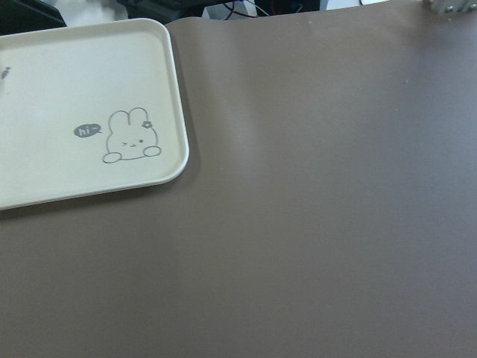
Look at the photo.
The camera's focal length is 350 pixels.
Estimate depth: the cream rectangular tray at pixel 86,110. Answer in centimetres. 38.4 centimeters
